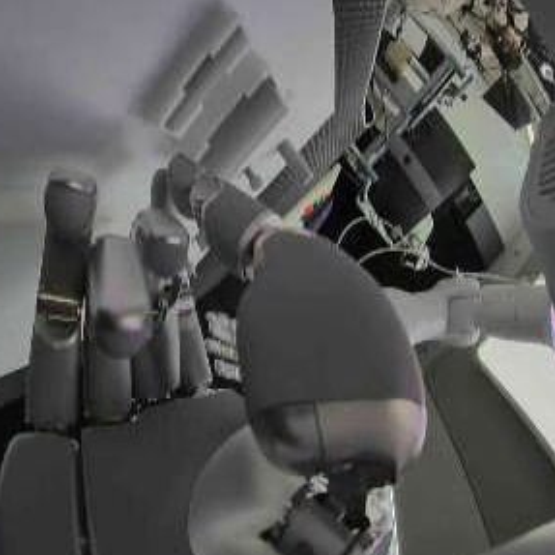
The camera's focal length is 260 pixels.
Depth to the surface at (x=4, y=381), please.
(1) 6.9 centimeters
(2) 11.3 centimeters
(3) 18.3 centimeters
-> 3
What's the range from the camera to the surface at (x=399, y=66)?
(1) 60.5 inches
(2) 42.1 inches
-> 2
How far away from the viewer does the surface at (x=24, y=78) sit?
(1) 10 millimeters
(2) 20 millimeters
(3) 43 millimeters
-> 3
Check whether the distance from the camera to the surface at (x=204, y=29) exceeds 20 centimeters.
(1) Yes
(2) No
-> 2
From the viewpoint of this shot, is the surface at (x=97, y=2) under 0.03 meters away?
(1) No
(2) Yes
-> 1
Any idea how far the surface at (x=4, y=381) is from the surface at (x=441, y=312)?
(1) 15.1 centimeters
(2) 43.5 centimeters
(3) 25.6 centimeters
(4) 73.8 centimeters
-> 4
